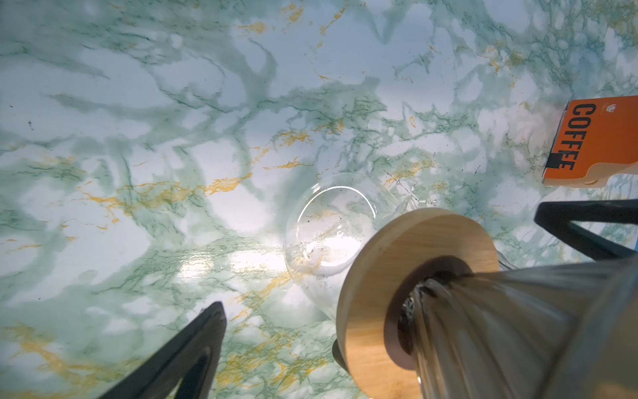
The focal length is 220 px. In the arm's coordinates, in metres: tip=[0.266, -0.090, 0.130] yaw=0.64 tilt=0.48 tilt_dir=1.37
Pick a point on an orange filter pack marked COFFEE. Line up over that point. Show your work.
Orange filter pack marked COFFEE: at (594, 150)
Spot straight below the gripper: (282, 224)
Offset right in the image ≈ 0.399 m
Offset up in the image ≈ 0.062 m
Image right, in the arm's axes = (cos(yaw), sin(yaw)) = (cos(0.64), sin(0.64)) = (0.802, 0.597)
Image up, in the arm's axes = (-sin(yaw), cos(yaw)) = (-0.597, 0.802)
Move = offset right × image right + offset up × image up = 0.399 × (0.802, 0.597) + 0.062 × (-0.597, 0.802) = (0.283, 0.288) m
New position = tip + move = (0.266, -0.090) + (0.283, 0.288) = (0.549, 0.198) m
Distance to move = √(0.283² + 0.288²) = 0.404 m
Already lined up (within 0.02 m)? 0.404 ≥ 0.02, so no
